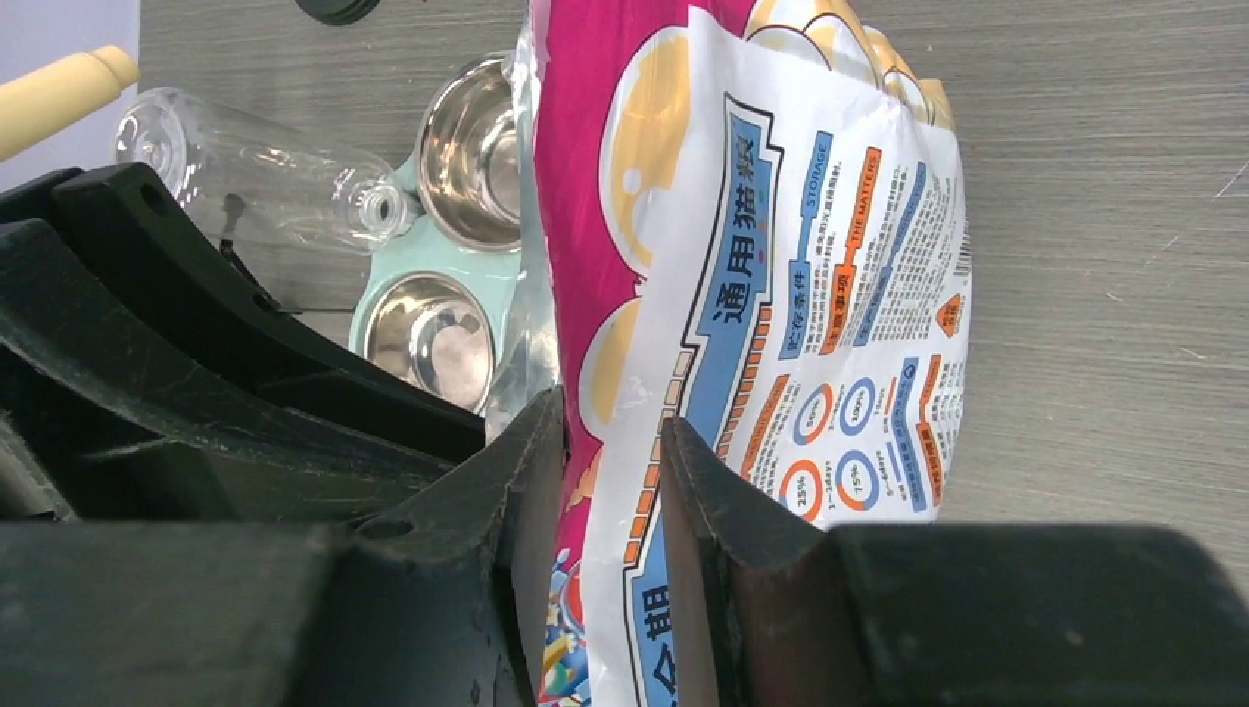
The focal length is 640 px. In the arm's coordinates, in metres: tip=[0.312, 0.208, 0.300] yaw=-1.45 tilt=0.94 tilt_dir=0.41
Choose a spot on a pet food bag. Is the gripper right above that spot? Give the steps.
Pet food bag: pixel (747, 165)
Where the gripper would land: (615, 427)
Offset right in the image ≈ 0.027 m
Offset up in the image ≈ 0.064 m
Image right, in the arm's axes = (cos(yaw), sin(yaw)) = (cos(-1.45), sin(-1.45)) = (0.121, -0.993)
Image up, in the arm's axes = (-sin(yaw), cos(yaw)) = (0.993, 0.121)
Move = offset right * image right + offset up * image up = 0.027 * (0.121, -0.993) + 0.064 * (0.993, 0.121) = (0.067, -0.019) m
Target = tip + move = (0.312, 0.208) + (0.067, -0.019) = (0.379, 0.189) m
Distance to move = sqrt(0.067^2 + (-0.019)^2) = 0.070 m
Lined up (within 0.02 m)? 0.070 >= 0.02, so no
